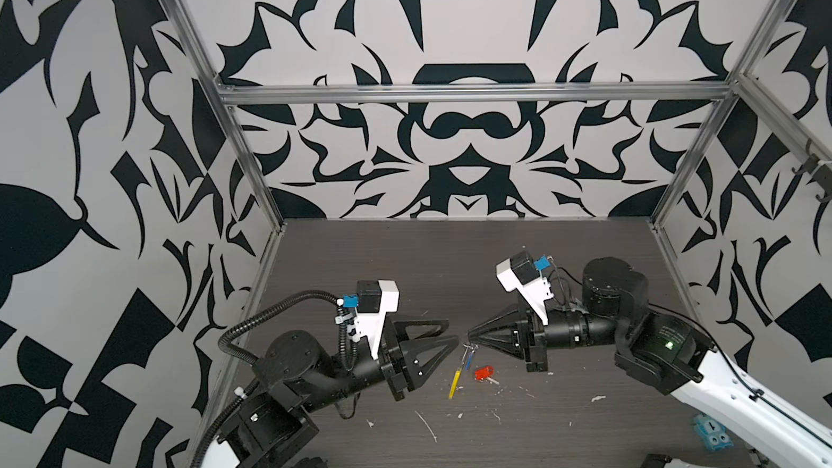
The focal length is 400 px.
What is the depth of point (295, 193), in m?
1.202
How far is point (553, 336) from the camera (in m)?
0.515
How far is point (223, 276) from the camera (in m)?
1.003
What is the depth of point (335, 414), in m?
0.537
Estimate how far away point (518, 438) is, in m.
0.845
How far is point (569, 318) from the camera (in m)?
0.516
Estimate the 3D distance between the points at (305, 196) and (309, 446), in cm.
87.7
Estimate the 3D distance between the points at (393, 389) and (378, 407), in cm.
43.3
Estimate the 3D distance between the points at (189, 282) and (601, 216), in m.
1.134
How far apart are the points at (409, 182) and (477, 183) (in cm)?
19.7
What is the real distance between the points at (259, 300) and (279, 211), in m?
0.308
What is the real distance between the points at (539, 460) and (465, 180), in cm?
74.8
